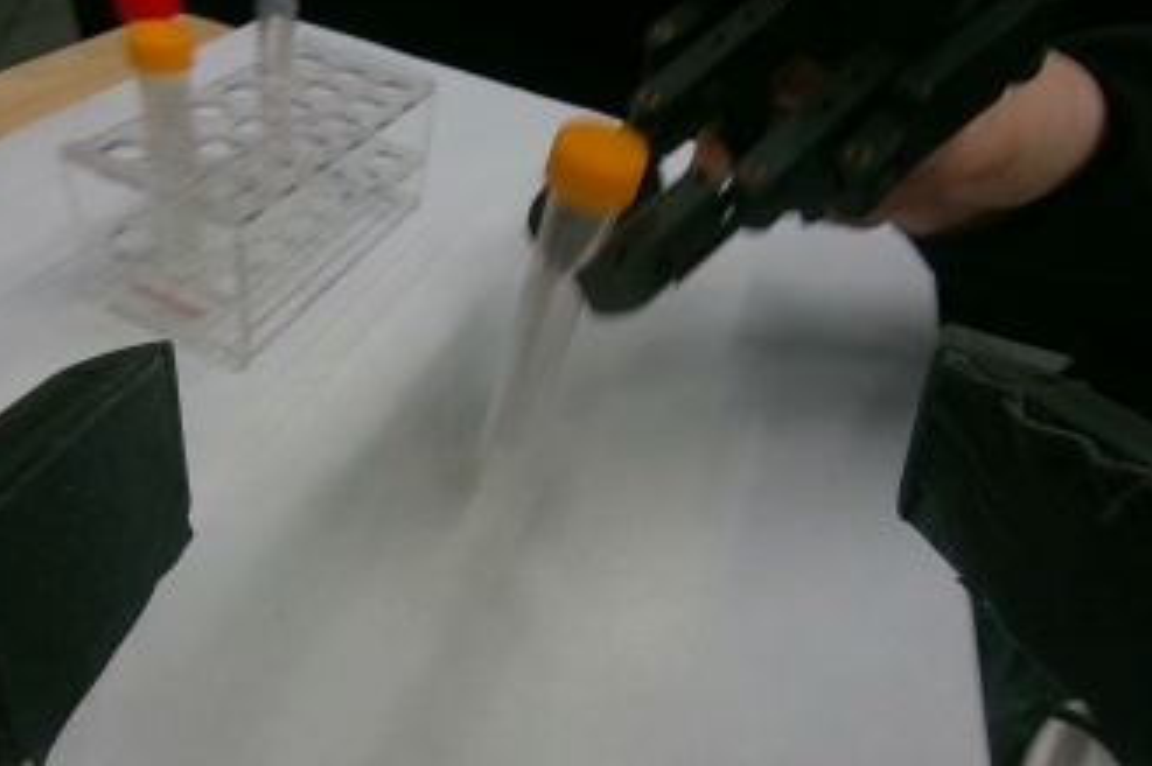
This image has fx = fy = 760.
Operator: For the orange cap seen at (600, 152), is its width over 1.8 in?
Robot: no
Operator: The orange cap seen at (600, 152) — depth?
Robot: 163 mm
